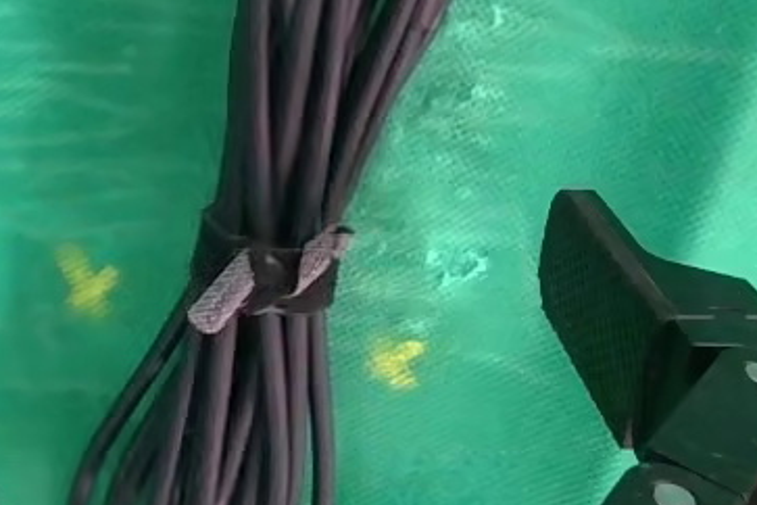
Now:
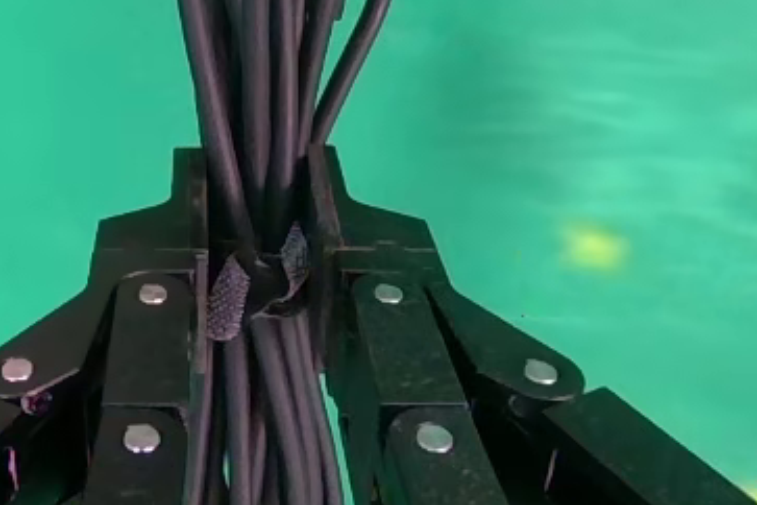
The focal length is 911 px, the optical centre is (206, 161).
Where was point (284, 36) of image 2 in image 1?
moved
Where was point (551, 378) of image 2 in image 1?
on the gripper
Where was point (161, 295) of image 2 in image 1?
on the gripper
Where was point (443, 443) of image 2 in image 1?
on the gripper
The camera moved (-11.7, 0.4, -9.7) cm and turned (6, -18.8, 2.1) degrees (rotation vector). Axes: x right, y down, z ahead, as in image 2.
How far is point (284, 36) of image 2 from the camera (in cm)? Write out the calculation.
In image 1: it moved, so can't triangulate
Depth by eye ≈ 14.8 cm
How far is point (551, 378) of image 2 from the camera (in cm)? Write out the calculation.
In image 1: it moves with the camera, so can't triangulate
Depth by eye ≈ 10.7 cm
